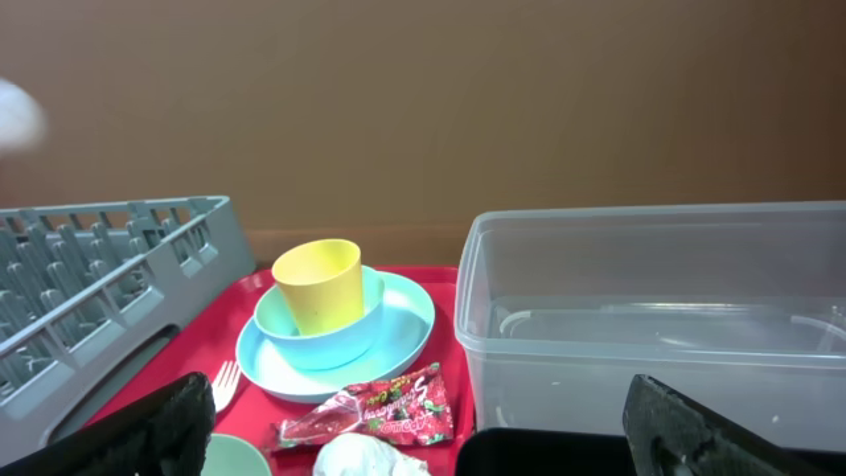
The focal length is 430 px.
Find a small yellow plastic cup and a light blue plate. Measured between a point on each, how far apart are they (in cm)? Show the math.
Small yellow plastic cup: at (315, 270), depth ~ 37.1 cm
Light blue plate: at (300, 385), depth ~ 34.8 cm
Difference in the image plane ~ 9.2 cm
Depth difference = 37.1 - 34.8 = 2.3 cm
Straight-line distance = sqrt(difference in the image plane**2 + depth difference**2) = sqrt(9.2**2 + 2.3**2) = 9.5 cm
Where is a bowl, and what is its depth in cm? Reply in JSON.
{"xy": [319, 351], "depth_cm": 34.5}
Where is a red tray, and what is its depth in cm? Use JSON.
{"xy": [198, 351], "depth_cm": 41.8}
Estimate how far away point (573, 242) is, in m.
0.38
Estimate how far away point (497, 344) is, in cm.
23.2
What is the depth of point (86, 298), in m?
0.34
